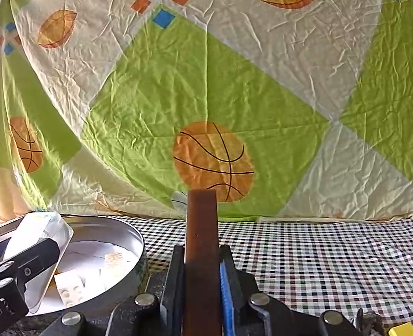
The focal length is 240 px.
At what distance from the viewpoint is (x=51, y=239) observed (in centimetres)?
13.8

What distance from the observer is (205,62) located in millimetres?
435

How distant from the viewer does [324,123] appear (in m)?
0.42

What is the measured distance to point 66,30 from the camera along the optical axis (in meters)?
0.46

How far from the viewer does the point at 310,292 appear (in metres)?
0.25

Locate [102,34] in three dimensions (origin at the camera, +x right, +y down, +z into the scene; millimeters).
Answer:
(-233, -311, 454)

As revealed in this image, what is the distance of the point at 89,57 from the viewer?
46.5 cm

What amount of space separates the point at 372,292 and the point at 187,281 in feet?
0.91

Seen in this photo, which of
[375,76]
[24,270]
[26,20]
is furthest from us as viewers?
[26,20]

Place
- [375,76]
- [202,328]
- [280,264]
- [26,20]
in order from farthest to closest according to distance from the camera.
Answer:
[26,20], [375,76], [280,264], [202,328]

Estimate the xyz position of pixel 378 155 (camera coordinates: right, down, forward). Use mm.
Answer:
(354, -34, 404)

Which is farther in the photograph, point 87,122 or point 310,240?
point 87,122

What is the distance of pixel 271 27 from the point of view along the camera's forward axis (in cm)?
40.5

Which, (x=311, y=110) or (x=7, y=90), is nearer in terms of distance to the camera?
(x=311, y=110)

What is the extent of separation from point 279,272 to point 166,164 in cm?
29.5

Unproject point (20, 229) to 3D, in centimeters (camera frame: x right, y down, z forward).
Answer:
(-15.4, 4.7, 15.1)

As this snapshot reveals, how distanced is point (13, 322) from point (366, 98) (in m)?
0.57

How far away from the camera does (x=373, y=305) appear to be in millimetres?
199

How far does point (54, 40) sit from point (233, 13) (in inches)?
17.58

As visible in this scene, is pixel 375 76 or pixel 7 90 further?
pixel 7 90

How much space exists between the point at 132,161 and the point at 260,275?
34.3 centimetres

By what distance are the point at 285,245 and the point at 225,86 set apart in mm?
307

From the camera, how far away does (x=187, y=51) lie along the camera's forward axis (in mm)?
436
